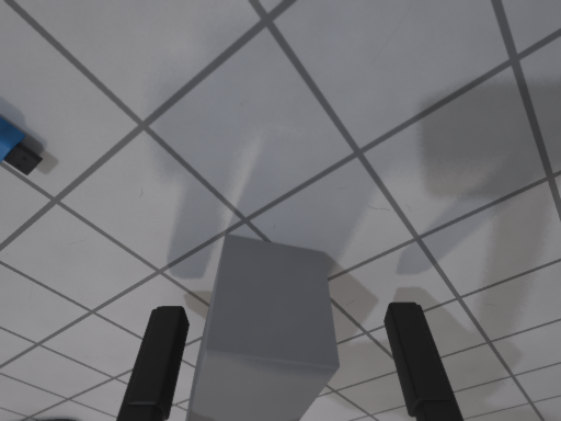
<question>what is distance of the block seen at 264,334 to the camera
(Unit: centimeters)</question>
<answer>9.8 centimetres.</answer>
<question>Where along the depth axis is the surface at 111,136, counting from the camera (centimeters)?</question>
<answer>10.0 centimetres.</answer>
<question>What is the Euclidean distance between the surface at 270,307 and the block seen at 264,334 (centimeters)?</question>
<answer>0.9 centimetres.</answer>
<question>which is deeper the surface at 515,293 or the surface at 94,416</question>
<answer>The surface at 94,416.</answer>
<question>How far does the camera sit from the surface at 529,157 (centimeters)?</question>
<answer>10.6 centimetres.</answer>
